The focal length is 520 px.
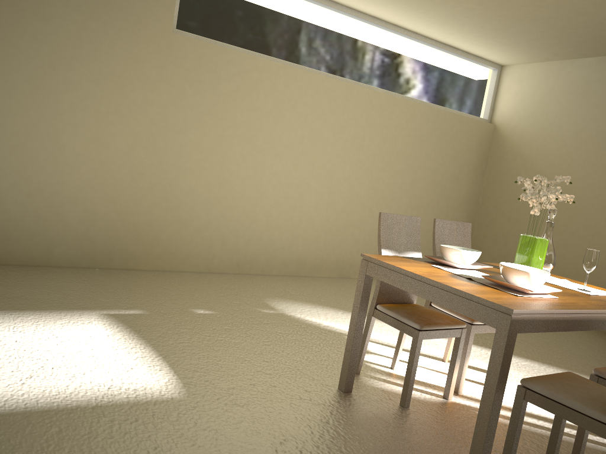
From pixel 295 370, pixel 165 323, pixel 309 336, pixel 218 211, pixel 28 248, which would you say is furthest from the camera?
pixel 218 211

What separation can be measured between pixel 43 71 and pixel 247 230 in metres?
2.33

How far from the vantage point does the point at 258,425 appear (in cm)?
242

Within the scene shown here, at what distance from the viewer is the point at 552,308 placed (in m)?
2.24

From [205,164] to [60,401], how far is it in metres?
3.08

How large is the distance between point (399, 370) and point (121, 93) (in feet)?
10.7

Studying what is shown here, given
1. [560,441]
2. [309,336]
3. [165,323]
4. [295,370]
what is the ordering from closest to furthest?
[560,441] < [295,370] < [165,323] < [309,336]

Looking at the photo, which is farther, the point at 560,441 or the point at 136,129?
the point at 136,129

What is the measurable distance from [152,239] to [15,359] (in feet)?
7.69

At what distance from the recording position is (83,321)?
11.1ft

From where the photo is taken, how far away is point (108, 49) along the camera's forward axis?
14.6ft

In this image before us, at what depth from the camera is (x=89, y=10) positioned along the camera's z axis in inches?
171

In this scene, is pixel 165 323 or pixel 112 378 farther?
pixel 165 323

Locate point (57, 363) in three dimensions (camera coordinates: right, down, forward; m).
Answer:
(-1.27, 0.71, 2.71)

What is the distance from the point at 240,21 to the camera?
5130mm

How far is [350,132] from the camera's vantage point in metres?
5.88

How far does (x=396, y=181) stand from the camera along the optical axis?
635cm

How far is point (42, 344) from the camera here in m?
2.91

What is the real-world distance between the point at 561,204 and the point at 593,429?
15.5 feet

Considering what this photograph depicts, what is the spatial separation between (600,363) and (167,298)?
143 inches

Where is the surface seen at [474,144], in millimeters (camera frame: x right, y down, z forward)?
(2271, -1090, 6932)

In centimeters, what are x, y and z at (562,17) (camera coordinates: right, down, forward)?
(244, -197, 493)

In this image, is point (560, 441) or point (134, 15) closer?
point (560, 441)
